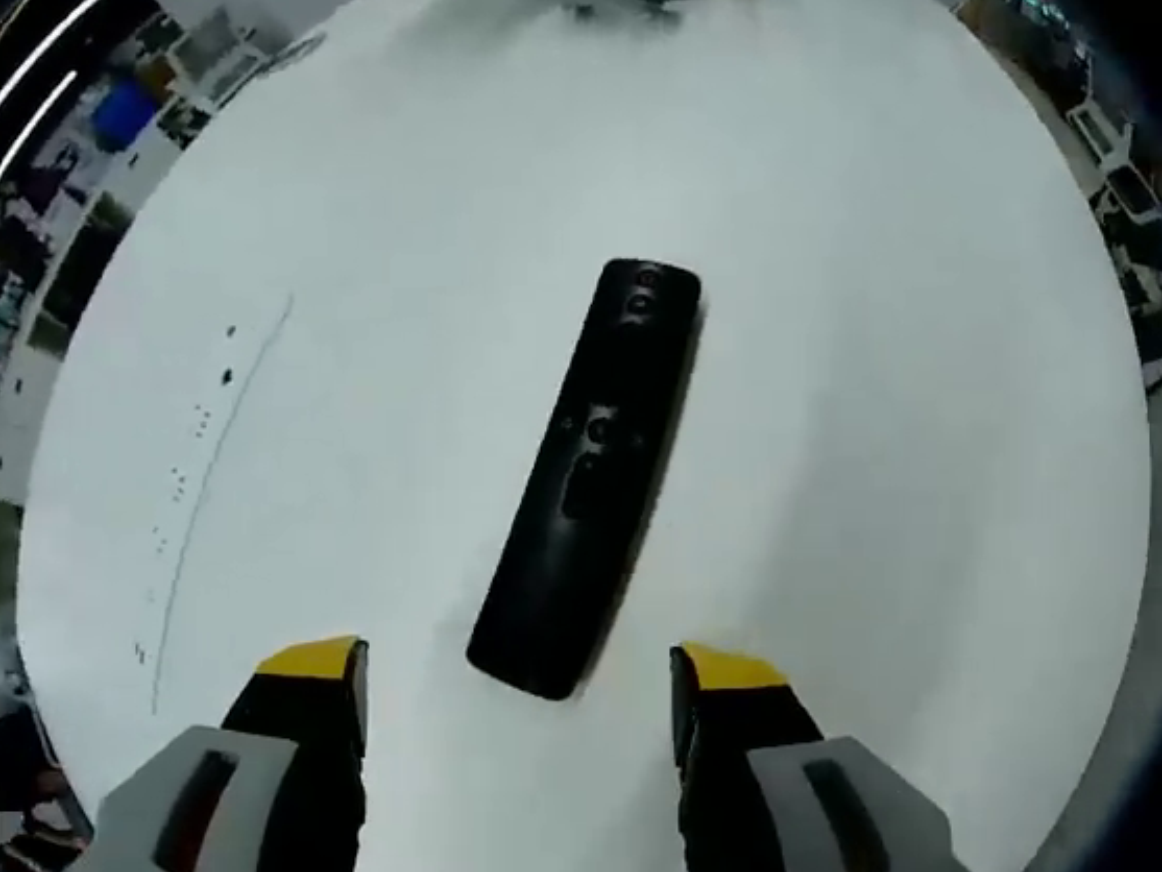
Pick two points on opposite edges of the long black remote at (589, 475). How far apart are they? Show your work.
Real size ≈ 3.9 cm
Edge pixels: (537, 456), (647, 496)
Size in the image = sqrt((647 - 537)^2 + (496 - 456)^2) = 117 px
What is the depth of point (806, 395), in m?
0.138
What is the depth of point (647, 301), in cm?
14.8
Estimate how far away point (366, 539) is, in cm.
16.7
